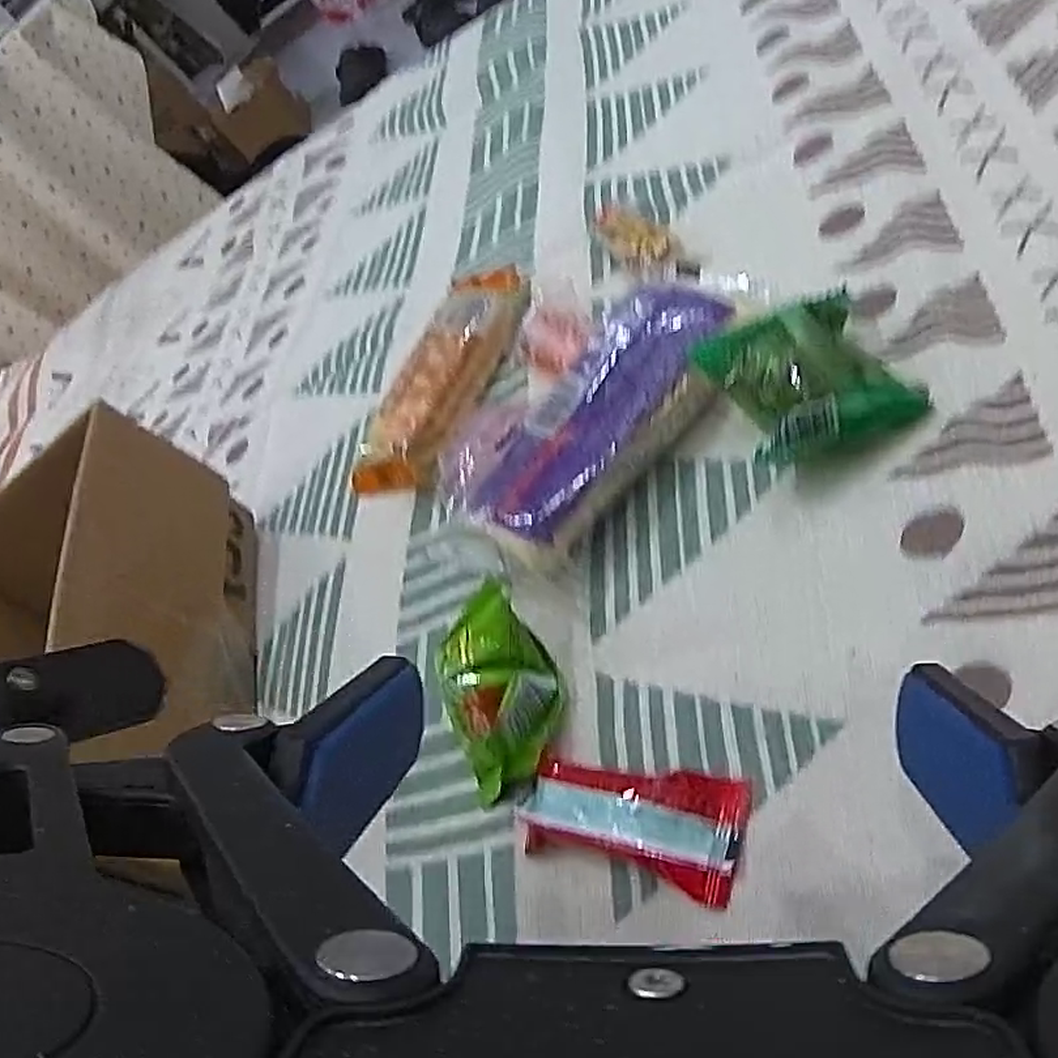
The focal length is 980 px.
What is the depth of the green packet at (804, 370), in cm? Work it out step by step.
True size ≈ 4.6 cm
Opposite edges: (760, 317), (864, 443)
Size in the image = √((864 − 760)² + (443 − 317)²) = 163 px
Distance from the camera = focal length × true size ÷ size in the image = 980 × 4.6 ÷ 163 = 27.7 cm
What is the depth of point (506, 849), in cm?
25.9
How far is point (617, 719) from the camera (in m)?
0.264
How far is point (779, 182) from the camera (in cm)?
36.9
